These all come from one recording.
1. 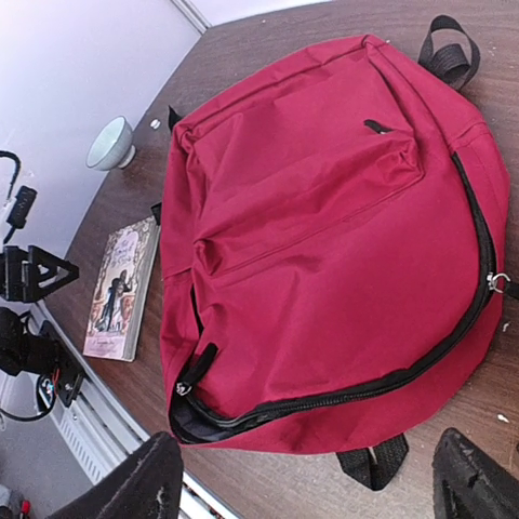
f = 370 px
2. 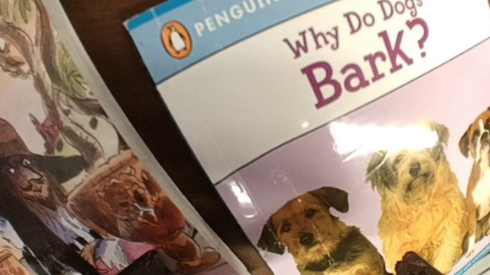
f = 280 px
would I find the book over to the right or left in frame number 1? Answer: Left
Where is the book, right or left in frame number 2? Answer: Right
